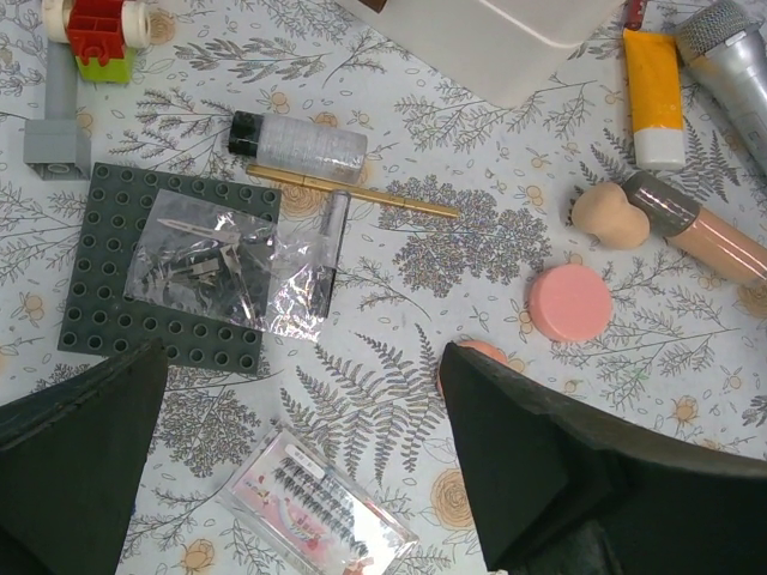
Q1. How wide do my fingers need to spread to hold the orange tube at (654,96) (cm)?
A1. ~3.8 cm.

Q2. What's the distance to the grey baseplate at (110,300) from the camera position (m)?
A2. ~0.327 m.

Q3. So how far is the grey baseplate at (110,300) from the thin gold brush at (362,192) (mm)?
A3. ~186 mm.

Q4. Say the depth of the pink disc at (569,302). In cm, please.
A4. ~35.9 cm.

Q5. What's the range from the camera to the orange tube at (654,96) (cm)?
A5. ~39.2 cm.

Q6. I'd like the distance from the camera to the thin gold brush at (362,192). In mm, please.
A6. ~368 mm.

